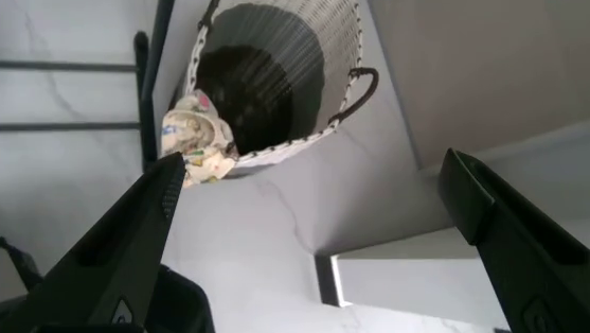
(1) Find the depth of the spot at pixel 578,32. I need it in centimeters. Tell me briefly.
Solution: From where the picture was taken, the spot at pixel 578,32 is about 97.8 cm away.
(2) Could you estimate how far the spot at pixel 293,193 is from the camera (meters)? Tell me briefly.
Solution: Seen from the camera, the spot at pixel 293,193 lies at a depth of 1.116 m.
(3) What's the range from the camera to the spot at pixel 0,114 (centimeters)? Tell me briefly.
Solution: The distance between the lens and the spot at pixel 0,114 is 76.8 cm.
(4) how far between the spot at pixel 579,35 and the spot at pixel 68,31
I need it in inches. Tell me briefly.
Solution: The distance from the spot at pixel 579,35 to the spot at pixel 68,31 is 54.8 in.
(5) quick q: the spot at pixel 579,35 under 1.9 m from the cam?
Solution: Yes.
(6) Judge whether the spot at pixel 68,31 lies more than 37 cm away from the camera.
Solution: Yes.
